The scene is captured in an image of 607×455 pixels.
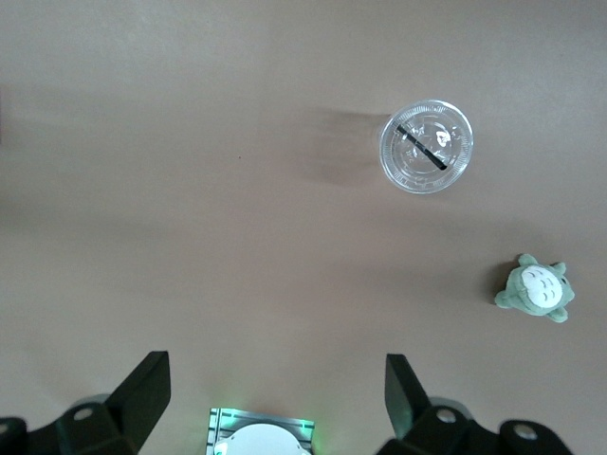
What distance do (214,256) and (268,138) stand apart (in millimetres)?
202

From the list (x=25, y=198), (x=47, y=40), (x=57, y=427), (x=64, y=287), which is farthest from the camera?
(x=64, y=287)

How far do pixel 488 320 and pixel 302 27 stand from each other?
0.538 metres

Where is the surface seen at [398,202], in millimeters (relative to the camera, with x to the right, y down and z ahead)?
(139, -40, 548)

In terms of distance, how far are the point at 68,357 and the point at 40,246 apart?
211 millimetres

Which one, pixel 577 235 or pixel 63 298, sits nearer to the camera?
pixel 577 235

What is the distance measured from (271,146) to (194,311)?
0.993ft

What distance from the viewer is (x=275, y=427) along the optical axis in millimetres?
667

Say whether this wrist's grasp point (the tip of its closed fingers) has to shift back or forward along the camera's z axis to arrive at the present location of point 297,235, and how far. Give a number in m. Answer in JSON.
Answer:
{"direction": "forward", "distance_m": 0.402}

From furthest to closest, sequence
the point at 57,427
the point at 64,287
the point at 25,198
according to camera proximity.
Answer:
the point at 64,287 → the point at 25,198 → the point at 57,427

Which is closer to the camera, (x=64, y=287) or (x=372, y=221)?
(x=372, y=221)

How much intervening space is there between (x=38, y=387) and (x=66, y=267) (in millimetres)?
261

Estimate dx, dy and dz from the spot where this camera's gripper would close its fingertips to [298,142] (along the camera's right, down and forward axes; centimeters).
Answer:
(0.0, -18.2, 35.7)

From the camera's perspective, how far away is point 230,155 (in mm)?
528

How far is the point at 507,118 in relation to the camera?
50.7 cm

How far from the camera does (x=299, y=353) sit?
635 mm

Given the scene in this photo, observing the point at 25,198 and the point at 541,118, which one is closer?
the point at 541,118

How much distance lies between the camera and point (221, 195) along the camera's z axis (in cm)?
54.7

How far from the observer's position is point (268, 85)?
1.631 ft

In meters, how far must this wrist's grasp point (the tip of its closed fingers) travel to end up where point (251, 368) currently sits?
0.524

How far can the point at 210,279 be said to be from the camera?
591mm

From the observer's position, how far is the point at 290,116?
510mm

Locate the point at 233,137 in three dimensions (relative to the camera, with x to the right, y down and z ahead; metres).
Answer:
(-0.102, -0.129, 0.520)

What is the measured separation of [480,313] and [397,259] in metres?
0.175

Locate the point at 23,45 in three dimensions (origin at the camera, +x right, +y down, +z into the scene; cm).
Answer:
(-37.5, -24.5, 48.4)

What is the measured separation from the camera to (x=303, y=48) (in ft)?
1.582

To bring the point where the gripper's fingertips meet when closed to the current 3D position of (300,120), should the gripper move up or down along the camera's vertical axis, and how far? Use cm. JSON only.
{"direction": "up", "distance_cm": 21.1}
